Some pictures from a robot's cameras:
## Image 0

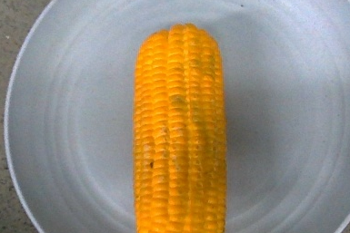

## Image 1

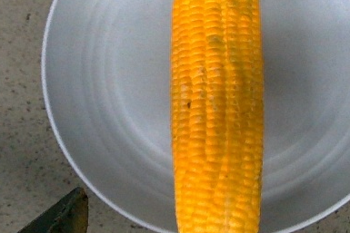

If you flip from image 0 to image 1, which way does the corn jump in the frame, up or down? up
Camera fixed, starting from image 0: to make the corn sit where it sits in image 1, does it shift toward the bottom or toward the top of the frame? toward the top
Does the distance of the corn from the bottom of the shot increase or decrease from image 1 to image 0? decrease
